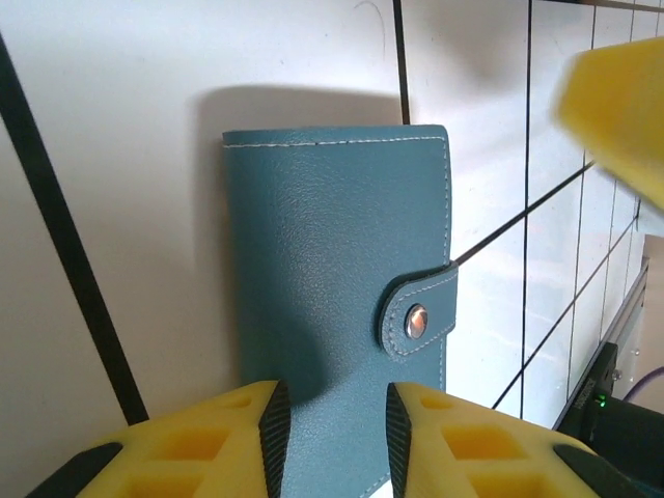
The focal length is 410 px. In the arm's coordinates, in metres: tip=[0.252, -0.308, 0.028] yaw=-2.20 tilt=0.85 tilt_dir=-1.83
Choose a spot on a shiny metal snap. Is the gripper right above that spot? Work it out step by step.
Shiny metal snap: pixel (415, 321)
Where the gripper would land: (316, 390)
Gap right in the picture ≈ 0.032 m
Gap up in the picture ≈ 0.011 m
Picture right, in the arm's axes = (cos(yaw), sin(yaw)) = (cos(-2.20), sin(-2.20)) = (-0.589, -0.808)
Picture up, in the arm's axes = (-sin(yaw), cos(yaw)) = (0.808, -0.589)
Move = gap right × picture right + gap up × picture up = 0.032 × (-0.589, -0.808) + 0.011 × (0.808, -0.589) = (-0.010, -0.032) m
Target = tip + move = (0.252, -0.308) + (-0.010, -0.032) = (0.242, -0.340) m
Length of the move = √((-0.010)² + (-0.032)²) = 0.034 m
Lined up (within 0.02 m)? 0.034 ≥ 0.02, so no
